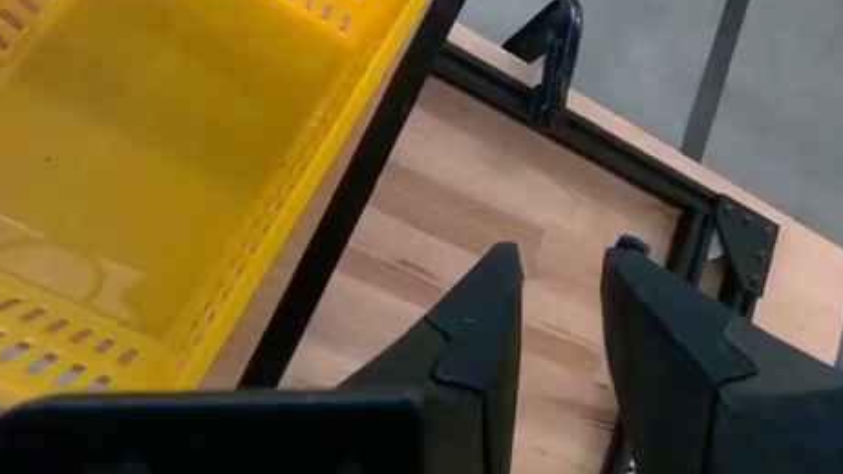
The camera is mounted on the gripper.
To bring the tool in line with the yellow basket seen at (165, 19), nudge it left.
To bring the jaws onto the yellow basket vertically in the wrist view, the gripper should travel 3.1 cm up.
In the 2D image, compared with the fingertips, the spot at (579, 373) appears lower.
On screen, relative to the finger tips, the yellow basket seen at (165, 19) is higher.
